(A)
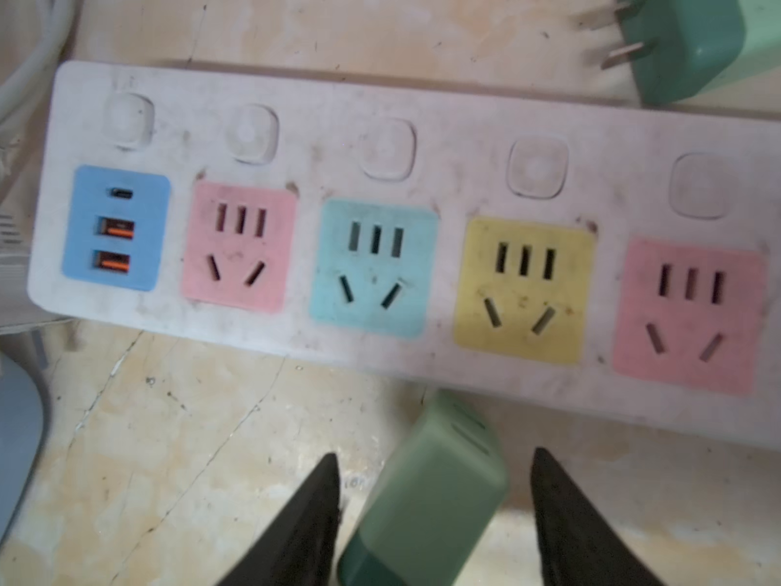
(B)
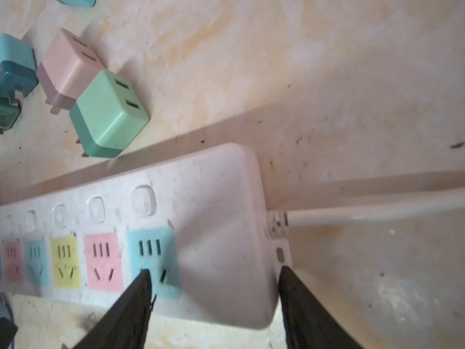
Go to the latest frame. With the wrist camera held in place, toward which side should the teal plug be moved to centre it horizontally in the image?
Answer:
right
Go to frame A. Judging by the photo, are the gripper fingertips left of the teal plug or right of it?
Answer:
left
